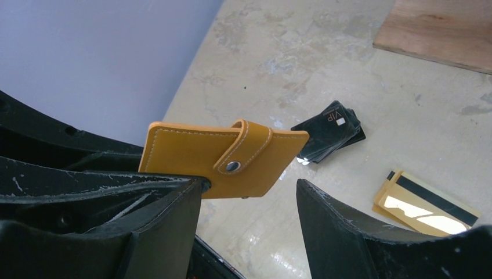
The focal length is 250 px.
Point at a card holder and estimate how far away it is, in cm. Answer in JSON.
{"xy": [220, 157], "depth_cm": 15.3}
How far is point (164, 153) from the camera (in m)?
0.137
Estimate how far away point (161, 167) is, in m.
0.145
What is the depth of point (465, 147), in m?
0.319
